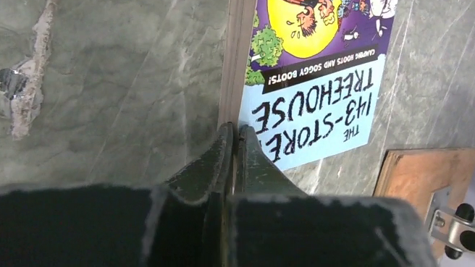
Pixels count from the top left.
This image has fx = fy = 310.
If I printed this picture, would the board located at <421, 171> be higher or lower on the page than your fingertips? lower
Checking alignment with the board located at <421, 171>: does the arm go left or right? right
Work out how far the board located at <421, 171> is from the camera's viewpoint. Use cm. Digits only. 37.8
